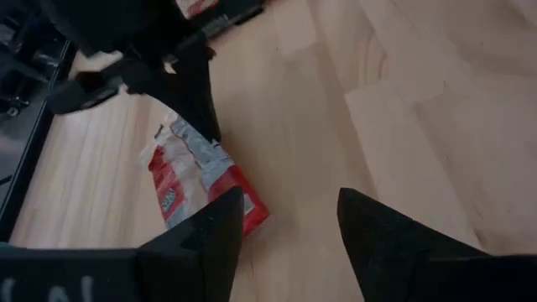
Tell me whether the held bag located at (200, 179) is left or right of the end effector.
Left.
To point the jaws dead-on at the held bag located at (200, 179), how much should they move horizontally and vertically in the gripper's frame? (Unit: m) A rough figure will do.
Left 0.07 metres; down 0.05 metres.
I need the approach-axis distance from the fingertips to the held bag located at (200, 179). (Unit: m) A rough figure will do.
Approximately 0.12 metres.
